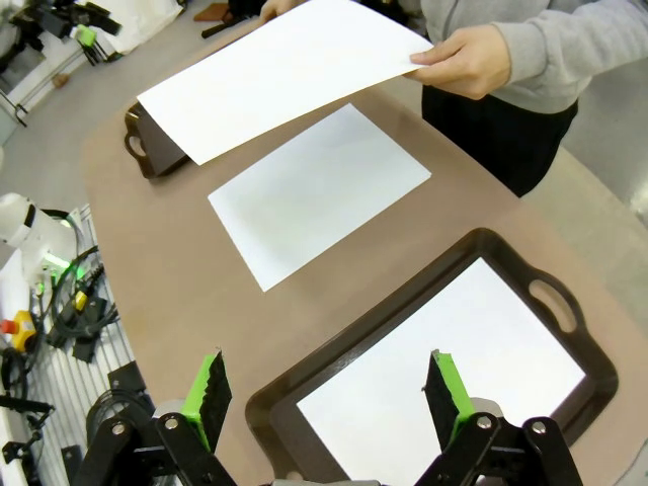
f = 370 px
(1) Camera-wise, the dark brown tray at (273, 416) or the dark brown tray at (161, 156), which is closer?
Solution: That would be the dark brown tray at (273, 416).
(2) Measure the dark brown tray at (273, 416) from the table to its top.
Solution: It stands 2.4 cm high.
